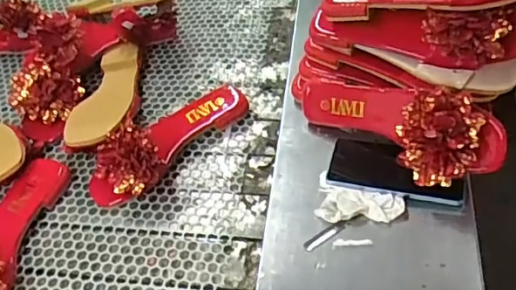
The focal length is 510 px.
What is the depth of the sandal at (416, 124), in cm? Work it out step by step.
Endpoints: (306, 118), (507, 135)
Physical size ≈ 24.5 cm
Apparent size = √((507 - 306)² + (135 - 118)²) = 202 px
Distance = focal length · physical size / apparent size = 510 · 24.5 / 202 = 61.9 cm
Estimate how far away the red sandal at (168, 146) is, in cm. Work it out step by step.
Endpoints: (93, 199), (238, 89)
Physical size ≈ 25.4 cm
Apparent size = √((238 - 93)² + (199 - 89)²) = 182 px
Distance = focal length · physical size / apparent size = 510 · 25.4 / 182 = 71.2 cm
